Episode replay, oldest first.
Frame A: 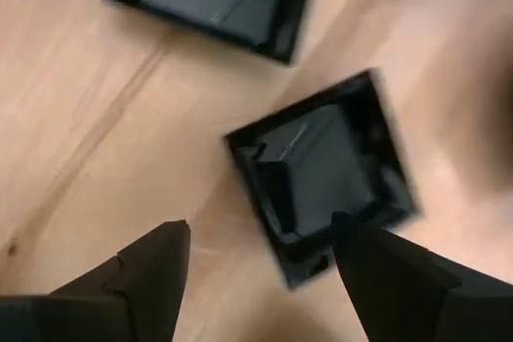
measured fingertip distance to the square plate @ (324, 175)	37 mm
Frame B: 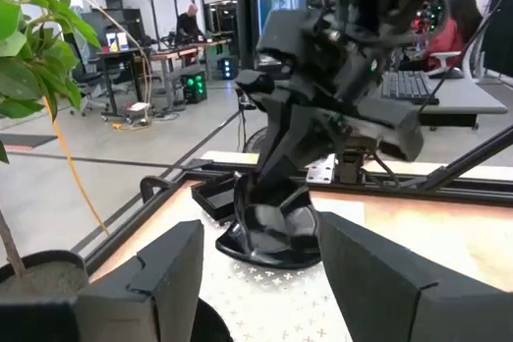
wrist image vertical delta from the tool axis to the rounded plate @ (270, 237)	down 92 mm
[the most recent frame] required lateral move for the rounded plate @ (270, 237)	right
